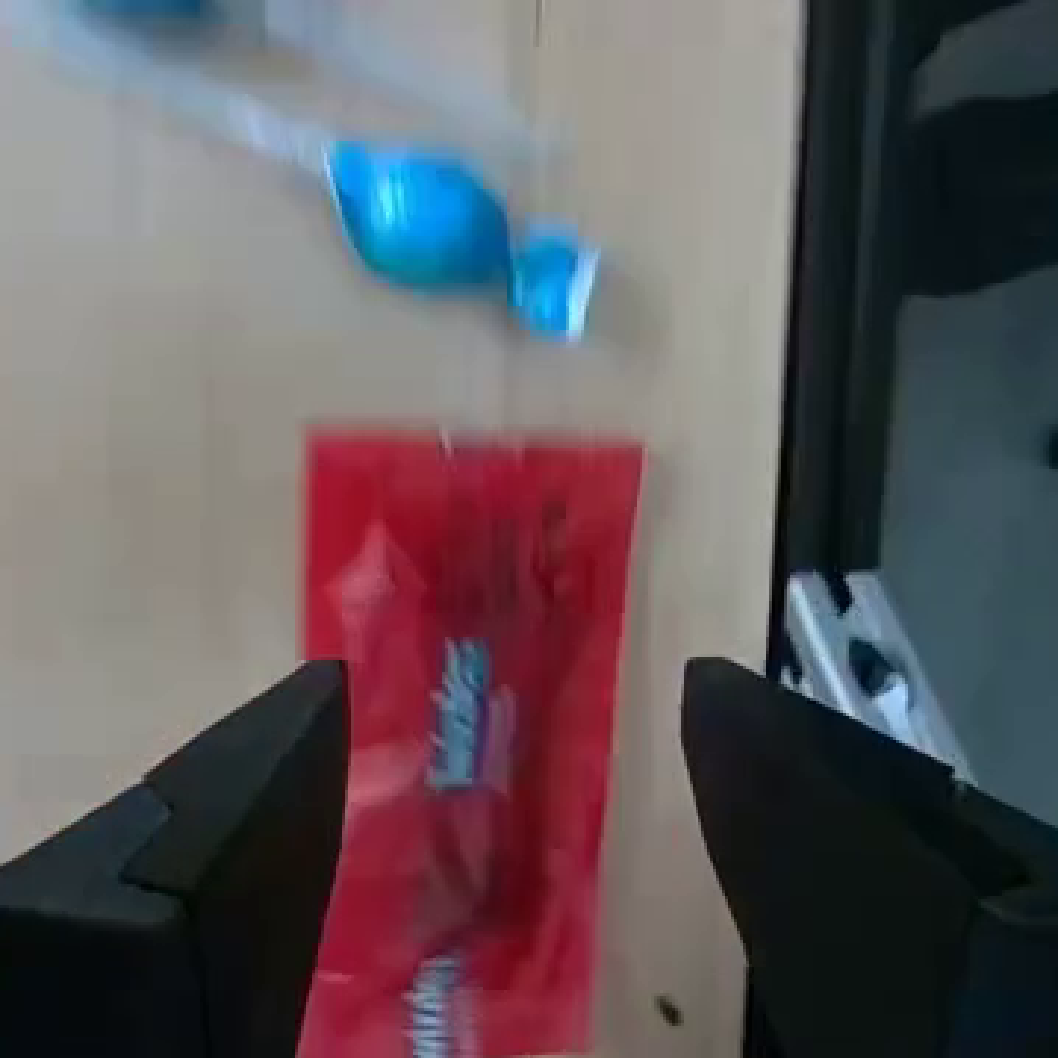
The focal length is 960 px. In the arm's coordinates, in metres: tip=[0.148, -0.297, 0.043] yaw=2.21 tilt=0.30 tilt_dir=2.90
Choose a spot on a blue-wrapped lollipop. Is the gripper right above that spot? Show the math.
Blue-wrapped lollipop: at (452, 219)
Where the gripper would land: (427, 603)
Offset right in the picture ≈ 0.002 m
Offset up in the picture ≈ 0.061 m
Picture right, in the arm's axes = (cos(yaw), sin(yaw)) = (cos(2.21), sin(2.21)) = (-0.597, 0.803)
Picture up, in the arm's axes = (-sin(yaw), cos(yaw)) = (-0.803, -0.597)
Move = offset right × picture right + offset up × picture up = 0.002 × (-0.597, 0.803) + 0.061 × (-0.803, -0.597) = (-0.050, -0.035) m
Goal = tip + move = (0.148, -0.297) + (-0.050, -0.035) = (0.098, -0.332) m
Distance to move = √((-0.050)² + (-0.035)²) = 0.061 m
Lined up (within 0.02 m)? 0.061 ≥ 0.02, so no
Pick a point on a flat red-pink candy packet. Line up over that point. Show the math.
Flat red-pink candy packet: at (467, 741)
Where the gripper would land: (427, 603)
Offset right in the picture ≈ 0.007 m
Offset up in the picture ≈ -0.025 m
Picture right, in the arm's axes = (cos(yaw), sin(yaw)) = (cos(2.21), sin(2.21)) = (-0.597, 0.803)
Picture up, in the arm's axes = (-sin(yaw), cos(yaw)) = (-0.803, -0.597)
Move = offset right × picture right + offset up × picture up = 0.007 × (-0.597, 0.803) + (-0.025) × (-0.803, -0.597) = (0.016, 0.021) m
Goal = tip + move = (0.148, -0.297) + (0.016, 0.021) = (0.164, -0.276) m
Distance to move = √(0.016² + 0.021²) = 0.026 m
Already lined up (within 0.02 m)? 0.026 ≥ 0.02, so no
